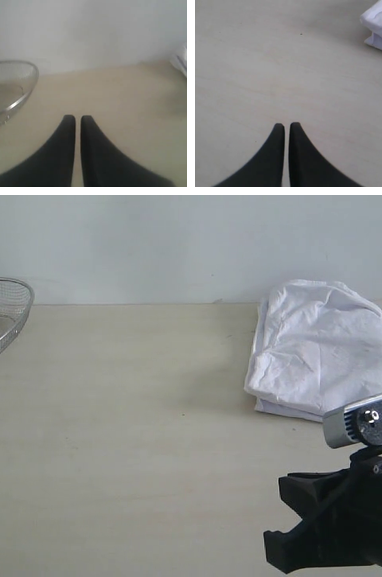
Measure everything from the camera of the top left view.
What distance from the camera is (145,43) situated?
0.702 m

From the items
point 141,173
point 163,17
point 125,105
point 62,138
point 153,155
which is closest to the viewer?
point 141,173

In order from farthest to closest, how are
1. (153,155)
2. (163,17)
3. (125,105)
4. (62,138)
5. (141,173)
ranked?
(163,17) → (125,105) → (153,155) → (62,138) → (141,173)

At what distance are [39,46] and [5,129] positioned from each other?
10.82 inches

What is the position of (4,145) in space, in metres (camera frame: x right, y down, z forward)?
(-0.170, 0.099, 0.410)

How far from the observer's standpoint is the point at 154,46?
2.347 feet

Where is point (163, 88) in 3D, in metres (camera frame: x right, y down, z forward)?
(0.186, -0.013, 0.588)

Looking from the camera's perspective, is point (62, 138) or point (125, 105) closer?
point (62, 138)

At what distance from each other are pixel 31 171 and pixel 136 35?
0.658m

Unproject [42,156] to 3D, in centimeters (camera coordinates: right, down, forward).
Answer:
(-1.9, 2.3, 7.9)

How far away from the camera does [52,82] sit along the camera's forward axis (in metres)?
0.634

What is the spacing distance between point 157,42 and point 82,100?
13.53 inches

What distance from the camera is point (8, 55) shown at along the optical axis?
613mm

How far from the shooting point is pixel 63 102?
53.8 centimetres

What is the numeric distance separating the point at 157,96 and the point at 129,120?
132mm

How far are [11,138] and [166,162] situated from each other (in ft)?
0.946

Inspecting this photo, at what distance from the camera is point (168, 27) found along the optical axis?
686mm

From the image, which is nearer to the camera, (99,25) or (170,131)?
(170,131)

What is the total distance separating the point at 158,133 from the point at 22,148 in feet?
0.854

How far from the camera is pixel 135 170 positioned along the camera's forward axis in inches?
2.82

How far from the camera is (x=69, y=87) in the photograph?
0.606m

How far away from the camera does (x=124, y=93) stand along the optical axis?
56.9 centimetres
